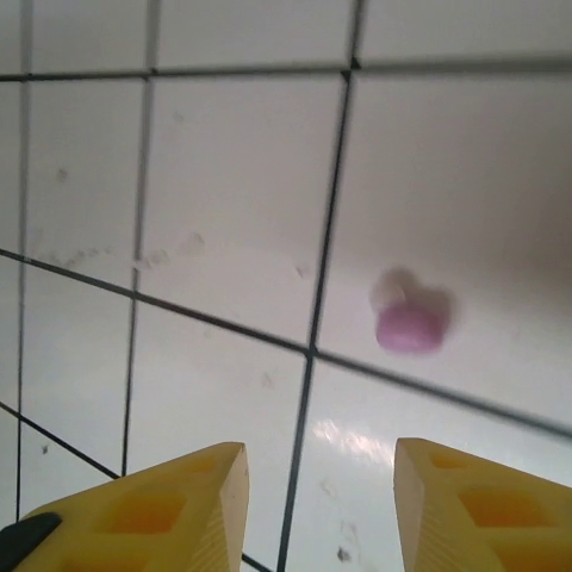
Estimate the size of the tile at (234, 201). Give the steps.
Real span ≈ 9.4 cm
Opposite edges: (222, 316), (248, 80)
Span in pixels = sqrt((248 - 222)^2 + (316 - 80)^2) = 237 px
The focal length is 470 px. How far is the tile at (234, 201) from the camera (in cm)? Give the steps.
Depth = focal length * real span / span in pixels = 470 * 9.4 / 237 = 18.6 cm
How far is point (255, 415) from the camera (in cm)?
19.3
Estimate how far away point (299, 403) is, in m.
0.181
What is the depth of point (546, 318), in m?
0.134
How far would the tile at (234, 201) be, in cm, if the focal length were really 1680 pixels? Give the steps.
Depth = focal length * real span / span in pixels = 1680 * 9.4 / 237 = 66.6 cm
